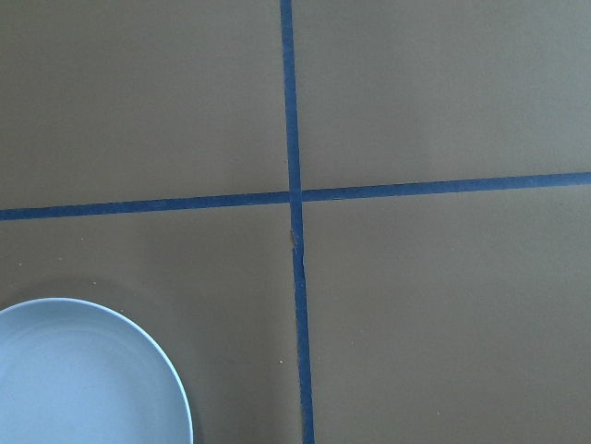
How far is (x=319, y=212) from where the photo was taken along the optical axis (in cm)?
37.3

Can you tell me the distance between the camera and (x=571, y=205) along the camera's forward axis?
0.362 m

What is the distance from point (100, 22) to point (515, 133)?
15.21 inches

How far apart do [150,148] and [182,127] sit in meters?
0.034

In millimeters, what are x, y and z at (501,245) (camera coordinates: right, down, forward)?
(175, 21, 363)

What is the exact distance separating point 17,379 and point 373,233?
33.9 cm

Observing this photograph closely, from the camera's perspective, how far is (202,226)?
1.242ft

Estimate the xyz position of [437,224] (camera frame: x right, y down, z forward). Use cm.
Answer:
(12.1, 0.3, 36.7)

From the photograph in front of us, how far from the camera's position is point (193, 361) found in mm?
373

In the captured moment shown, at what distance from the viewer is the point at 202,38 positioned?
0.387 metres

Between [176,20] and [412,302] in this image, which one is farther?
[176,20]

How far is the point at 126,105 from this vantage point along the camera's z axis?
38.8cm

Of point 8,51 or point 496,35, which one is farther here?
point 8,51

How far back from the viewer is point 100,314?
0.361 metres

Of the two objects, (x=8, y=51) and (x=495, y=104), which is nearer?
(x=495, y=104)

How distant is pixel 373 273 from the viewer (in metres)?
0.368

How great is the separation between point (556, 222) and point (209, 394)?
0.332m

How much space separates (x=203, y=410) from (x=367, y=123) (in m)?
0.288

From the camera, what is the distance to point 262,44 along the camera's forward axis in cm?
38.4

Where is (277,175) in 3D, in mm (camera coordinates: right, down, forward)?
(-17, -40, 377)

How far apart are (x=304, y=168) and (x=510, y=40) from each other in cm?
21.2
